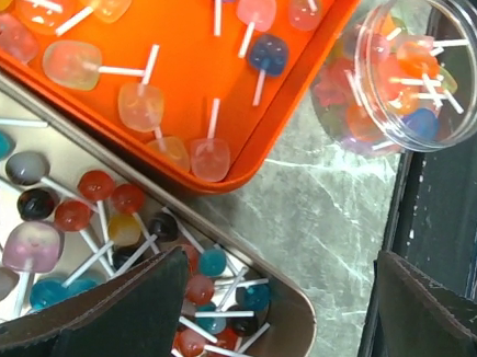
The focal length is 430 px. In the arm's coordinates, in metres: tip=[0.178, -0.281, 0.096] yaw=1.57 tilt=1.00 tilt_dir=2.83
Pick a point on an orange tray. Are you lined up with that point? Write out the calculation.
Orange tray: at (201, 69)
Spot straight below the gripper: (246, 253)
Error right in the picture ≈ -0.013 m
Error up in the picture ≈ 0.092 m
Picture right, in the arm's axes = (cos(yaw), sin(yaw)) = (cos(1.57), sin(1.57)) = (0.001, 1.000)
Picture up, in the arm's axes = (-sin(yaw), cos(yaw)) = (-1.000, 0.001)
Move = error right × picture right + error up × picture up = -0.013 × (0.001, 1.000) + 0.092 × (-1.000, 0.001) = (-0.092, -0.013) m
New position = tip + move = (0.178, -0.281) + (-0.092, -0.013) = (0.086, -0.294) m
Distance to move = √((-0.092)² + (-0.013)²) = 0.093 m
Lined up (within 0.02 m)? 0.093 ≥ 0.02, so no
